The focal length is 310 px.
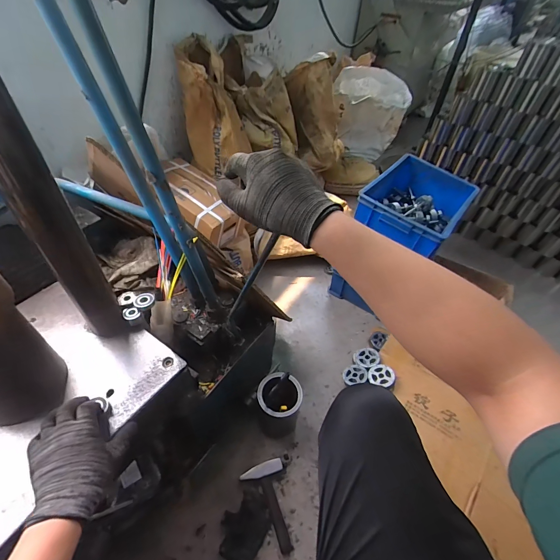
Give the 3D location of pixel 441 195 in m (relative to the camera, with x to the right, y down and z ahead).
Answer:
(0.599, -0.314, 1.163)

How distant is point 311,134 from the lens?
1.515m

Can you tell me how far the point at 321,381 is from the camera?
104.4 centimetres

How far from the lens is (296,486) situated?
844mm

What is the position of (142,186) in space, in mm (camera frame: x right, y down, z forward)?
(-248, -169, 564)

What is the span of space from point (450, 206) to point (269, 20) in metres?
1.188

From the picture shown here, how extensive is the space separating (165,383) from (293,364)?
59.0cm

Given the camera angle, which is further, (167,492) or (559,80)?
(559,80)

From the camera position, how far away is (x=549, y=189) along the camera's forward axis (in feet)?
4.301

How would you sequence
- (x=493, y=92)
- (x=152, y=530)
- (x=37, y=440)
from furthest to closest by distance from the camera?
(x=493, y=92) > (x=152, y=530) > (x=37, y=440)

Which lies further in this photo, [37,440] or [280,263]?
[280,263]

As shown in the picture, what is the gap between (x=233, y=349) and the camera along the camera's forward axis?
0.852 meters

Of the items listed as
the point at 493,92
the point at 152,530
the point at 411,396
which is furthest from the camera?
the point at 493,92

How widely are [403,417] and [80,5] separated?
733 mm

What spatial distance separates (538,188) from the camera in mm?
1326

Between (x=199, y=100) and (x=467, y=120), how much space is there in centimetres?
113.0

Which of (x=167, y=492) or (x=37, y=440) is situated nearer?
(x=37, y=440)

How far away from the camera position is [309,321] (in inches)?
48.11

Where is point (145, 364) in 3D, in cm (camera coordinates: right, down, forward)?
(-25.1, 15.8, 58.4)

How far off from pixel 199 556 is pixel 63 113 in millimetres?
1237

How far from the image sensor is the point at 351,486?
0.467 meters

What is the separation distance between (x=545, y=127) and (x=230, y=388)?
4.941 feet

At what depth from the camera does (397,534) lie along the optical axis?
17.01 inches
